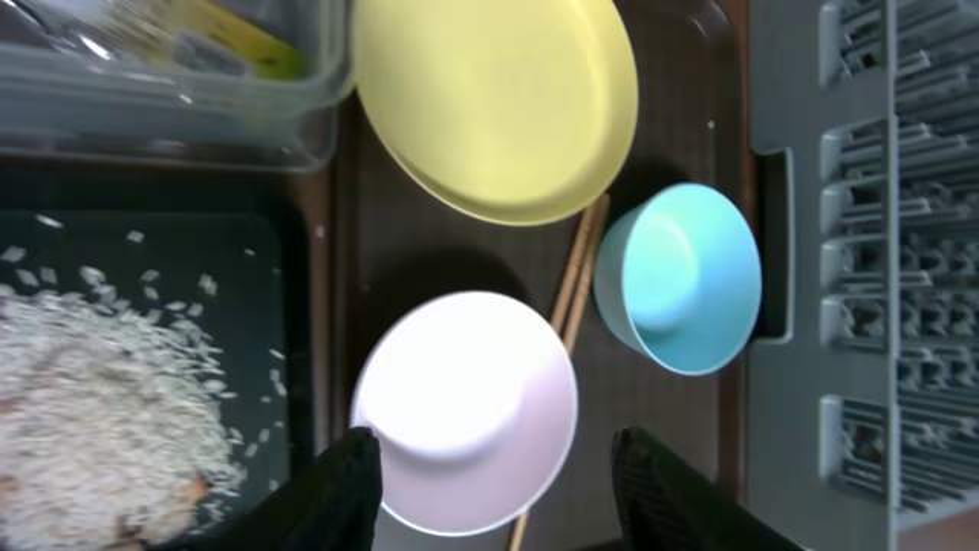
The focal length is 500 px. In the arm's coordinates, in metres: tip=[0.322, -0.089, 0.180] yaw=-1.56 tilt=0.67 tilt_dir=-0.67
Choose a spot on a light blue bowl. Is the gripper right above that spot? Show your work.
Light blue bowl: pixel (678, 270)
Spot straight below the gripper: (334, 354)
Gap right in the image ~ 0.242 m
Gap up in the image ~ 0.051 m
Image right, in the arm's axes = (cos(yaw), sin(yaw)) = (cos(-1.56), sin(-1.56)) = (0.011, -1.000)
Image up, in the arm's axes = (-sin(yaw), cos(yaw)) = (1.000, 0.011)
Move = gap right * image right + gap up * image up = 0.242 * (0.011, -1.000) + 0.051 * (1.000, 0.011) = (0.054, -0.241) m
Target = tip + move = (0.322, -0.089) + (0.054, -0.241) = (0.376, -0.330) m
Distance to move = sqrt(0.054**2 + (-0.241)**2) = 0.247 m
Lined up (within 0.02 m)? 0.247 >= 0.02, so no
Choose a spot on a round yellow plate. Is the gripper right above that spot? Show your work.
Round yellow plate: pixel (497, 84)
Spot straight below the gripper: (334, 354)
Gap right in the image ~ 0.094 m
Gap up in the image ~ 0.161 m
Image right, in the arm's axes = (cos(yaw), sin(yaw)) = (cos(-1.56), sin(-1.56)) = (0.011, -1.000)
Image up, in the arm's axes = (-sin(yaw), cos(yaw)) = (1.000, 0.011)
Move = gap right * image right + gap up * image up = 0.094 * (0.011, -1.000) + 0.161 * (1.000, 0.011) = (0.162, -0.092) m
Target = tip + move = (0.322, -0.089) + (0.162, -0.092) = (0.484, -0.181) m
Distance to move = sqrt(0.162**2 + (-0.092)**2) = 0.186 m
Lined up (within 0.02 m)? 0.186 >= 0.02, so no
